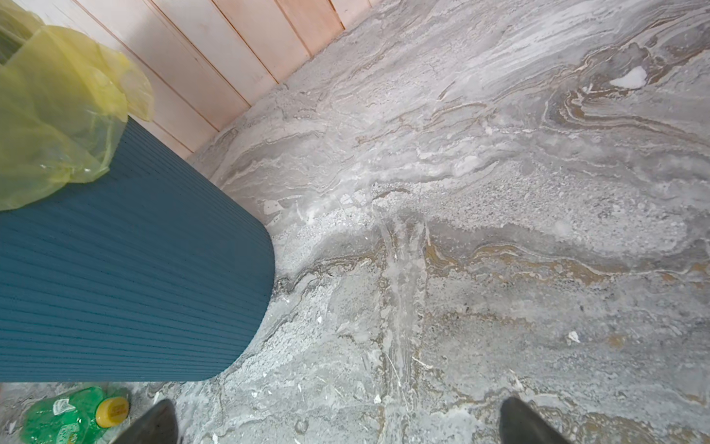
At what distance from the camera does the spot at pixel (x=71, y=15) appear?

42.6 cm

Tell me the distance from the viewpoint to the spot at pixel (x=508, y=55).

33.2 cm

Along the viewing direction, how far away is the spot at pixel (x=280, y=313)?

33.4 cm

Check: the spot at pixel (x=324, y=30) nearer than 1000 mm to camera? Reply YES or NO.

YES

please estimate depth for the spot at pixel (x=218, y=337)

30.0 cm

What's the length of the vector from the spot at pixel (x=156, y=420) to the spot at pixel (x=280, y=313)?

25.9 cm

